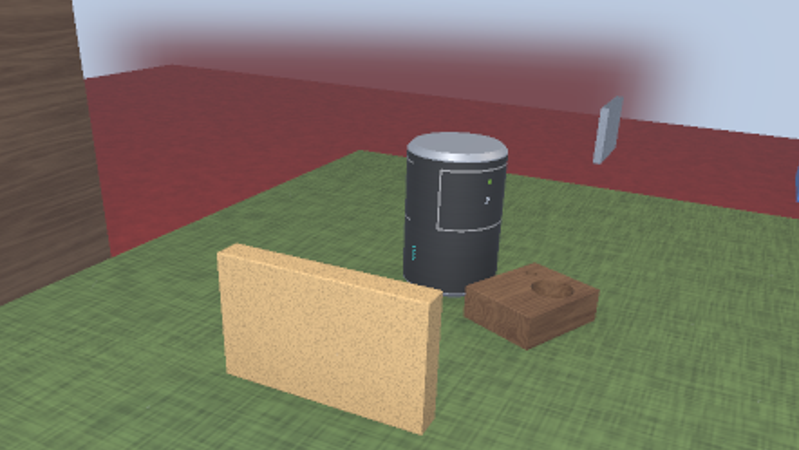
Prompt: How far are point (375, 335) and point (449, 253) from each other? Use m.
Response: 0.166 meters.

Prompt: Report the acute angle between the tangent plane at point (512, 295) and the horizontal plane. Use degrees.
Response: 1 deg.

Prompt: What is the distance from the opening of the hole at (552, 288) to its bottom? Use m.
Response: 0.012 meters.

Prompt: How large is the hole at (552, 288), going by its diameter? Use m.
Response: 0.030 meters.

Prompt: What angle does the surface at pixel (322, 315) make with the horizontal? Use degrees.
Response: 90 deg.

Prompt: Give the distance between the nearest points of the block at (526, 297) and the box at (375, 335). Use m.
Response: 0.103 meters.

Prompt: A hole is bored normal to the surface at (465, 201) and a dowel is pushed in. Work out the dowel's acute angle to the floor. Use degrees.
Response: 0 deg.

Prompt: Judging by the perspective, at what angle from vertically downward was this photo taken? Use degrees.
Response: 70 deg.

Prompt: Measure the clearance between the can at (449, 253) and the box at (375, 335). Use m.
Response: 0.144 meters.

